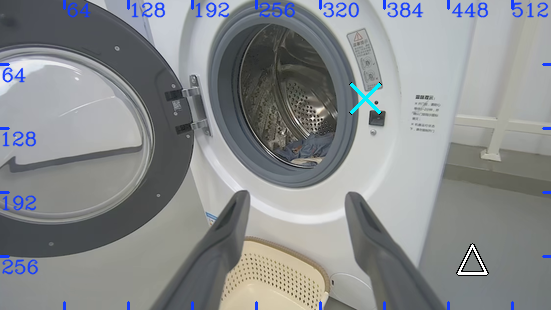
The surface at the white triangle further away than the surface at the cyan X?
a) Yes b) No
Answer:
a
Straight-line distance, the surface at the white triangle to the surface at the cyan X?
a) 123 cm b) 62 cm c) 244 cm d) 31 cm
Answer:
b
